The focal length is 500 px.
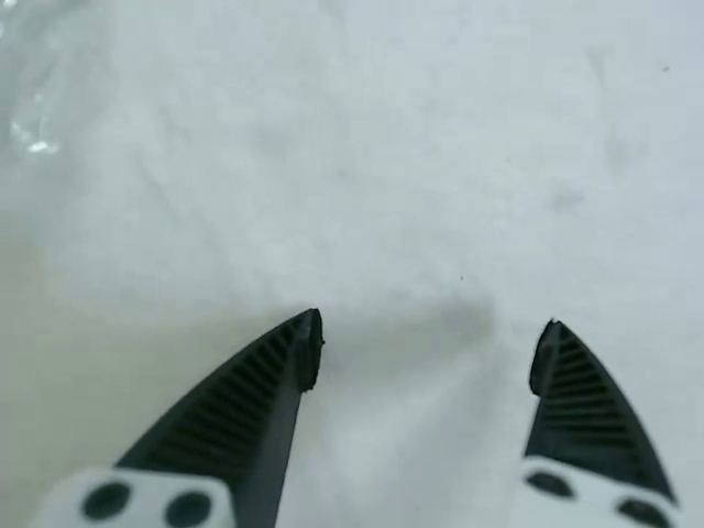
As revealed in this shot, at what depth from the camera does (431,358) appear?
0.154 m

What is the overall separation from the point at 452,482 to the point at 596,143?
4.58 inches

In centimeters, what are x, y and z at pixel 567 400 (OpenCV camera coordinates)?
(4.4, 2.8, 9.9)

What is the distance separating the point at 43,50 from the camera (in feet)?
0.398

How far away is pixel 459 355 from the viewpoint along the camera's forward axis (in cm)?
15.6

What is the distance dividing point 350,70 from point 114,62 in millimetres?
61

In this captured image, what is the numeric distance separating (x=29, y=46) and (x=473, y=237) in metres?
0.128

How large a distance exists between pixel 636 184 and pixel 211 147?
132mm

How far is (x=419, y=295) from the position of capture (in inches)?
5.95

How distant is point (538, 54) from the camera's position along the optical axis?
151 millimetres

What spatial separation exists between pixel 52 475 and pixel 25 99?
9.8 cm

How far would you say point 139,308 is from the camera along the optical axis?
0.446ft

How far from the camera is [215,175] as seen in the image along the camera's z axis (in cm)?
13.6

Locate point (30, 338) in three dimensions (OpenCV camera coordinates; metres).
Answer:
(-0.083, 0.021, 0.131)

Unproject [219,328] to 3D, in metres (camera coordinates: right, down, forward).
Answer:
(-0.036, 0.020, 0.141)

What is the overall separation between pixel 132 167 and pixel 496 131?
0.342 feet

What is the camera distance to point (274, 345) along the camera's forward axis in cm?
11.7

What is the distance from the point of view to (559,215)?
0.517ft
